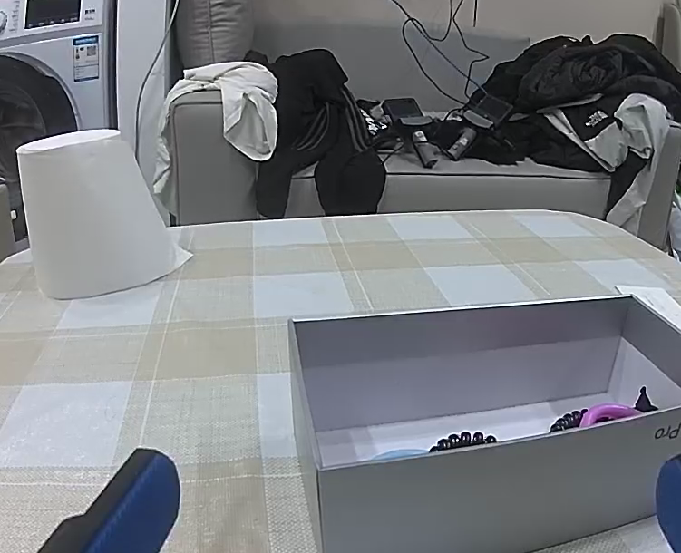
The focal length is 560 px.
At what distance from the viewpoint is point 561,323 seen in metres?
0.27

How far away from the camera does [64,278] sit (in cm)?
40.4

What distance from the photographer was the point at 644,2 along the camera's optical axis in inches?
73.37

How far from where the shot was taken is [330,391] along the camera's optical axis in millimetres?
258

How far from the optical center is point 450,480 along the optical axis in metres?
0.17

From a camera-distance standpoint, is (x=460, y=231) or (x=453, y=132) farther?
(x=453, y=132)

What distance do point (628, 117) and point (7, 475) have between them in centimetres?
149.4

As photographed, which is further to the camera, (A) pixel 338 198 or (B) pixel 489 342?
(A) pixel 338 198

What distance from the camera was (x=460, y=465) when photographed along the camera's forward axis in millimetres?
164

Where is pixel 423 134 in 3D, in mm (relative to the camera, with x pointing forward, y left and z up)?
(1314, -196, 345)

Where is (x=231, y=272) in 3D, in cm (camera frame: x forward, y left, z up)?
(46.0, 9.1, 0.4)

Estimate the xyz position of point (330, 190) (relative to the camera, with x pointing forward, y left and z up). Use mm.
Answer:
(1199, 23, 184)

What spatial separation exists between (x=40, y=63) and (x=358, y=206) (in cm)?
85.3

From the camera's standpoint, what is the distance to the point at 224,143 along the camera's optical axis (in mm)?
1132

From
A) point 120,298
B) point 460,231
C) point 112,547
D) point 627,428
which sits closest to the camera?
point 112,547

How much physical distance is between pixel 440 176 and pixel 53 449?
1.11 meters

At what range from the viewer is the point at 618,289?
0.44 metres

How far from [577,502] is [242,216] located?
42.52 inches

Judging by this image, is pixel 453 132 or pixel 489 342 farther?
pixel 453 132

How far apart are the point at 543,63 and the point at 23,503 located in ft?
5.24

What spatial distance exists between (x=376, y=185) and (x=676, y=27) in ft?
5.38

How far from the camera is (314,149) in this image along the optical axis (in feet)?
4.09

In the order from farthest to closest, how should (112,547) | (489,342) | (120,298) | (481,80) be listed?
1. (481,80)
2. (120,298)
3. (489,342)
4. (112,547)
